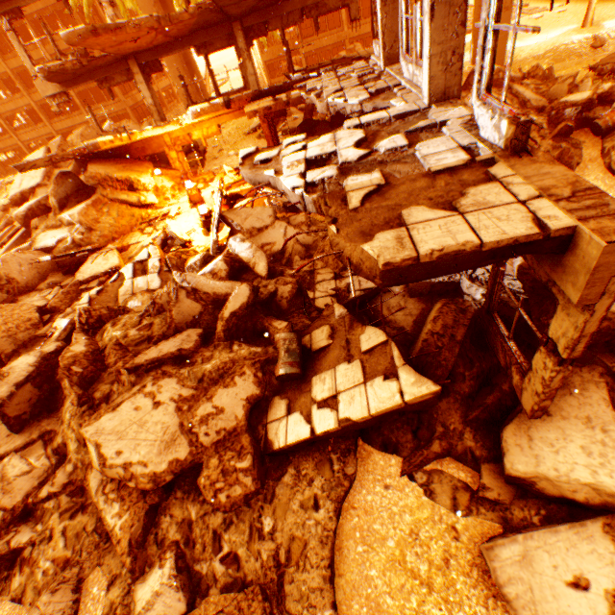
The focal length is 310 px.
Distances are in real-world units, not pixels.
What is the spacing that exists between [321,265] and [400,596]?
6.55 m

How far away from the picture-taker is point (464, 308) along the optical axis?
17.0 ft

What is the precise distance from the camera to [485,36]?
3.91 meters

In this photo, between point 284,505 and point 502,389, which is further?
point 502,389

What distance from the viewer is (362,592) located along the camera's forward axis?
422cm

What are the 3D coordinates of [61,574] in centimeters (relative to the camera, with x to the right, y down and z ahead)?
(-407, 441, 508)

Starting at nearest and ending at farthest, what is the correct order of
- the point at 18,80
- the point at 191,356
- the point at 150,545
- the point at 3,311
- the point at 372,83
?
the point at 150,545, the point at 191,356, the point at 372,83, the point at 3,311, the point at 18,80

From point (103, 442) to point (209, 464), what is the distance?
1840 millimetres

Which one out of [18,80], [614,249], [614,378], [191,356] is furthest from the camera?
[18,80]

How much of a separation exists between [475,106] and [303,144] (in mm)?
3060

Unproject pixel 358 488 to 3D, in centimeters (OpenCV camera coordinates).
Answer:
(87, 307, 521)

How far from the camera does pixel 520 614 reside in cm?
371

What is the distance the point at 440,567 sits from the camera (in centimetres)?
424

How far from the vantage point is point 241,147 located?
64.4 ft

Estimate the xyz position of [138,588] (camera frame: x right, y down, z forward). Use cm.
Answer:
(-248, 413, 452)

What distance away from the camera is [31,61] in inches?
552

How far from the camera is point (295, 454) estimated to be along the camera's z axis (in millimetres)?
5543

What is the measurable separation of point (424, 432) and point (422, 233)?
12.9 feet

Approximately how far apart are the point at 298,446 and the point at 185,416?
2104 mm

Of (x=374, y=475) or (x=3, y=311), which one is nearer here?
(x=374, y=475)

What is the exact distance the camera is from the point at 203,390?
6055mm

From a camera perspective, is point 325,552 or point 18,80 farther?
point 18,80

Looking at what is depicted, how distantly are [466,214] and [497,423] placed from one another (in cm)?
403
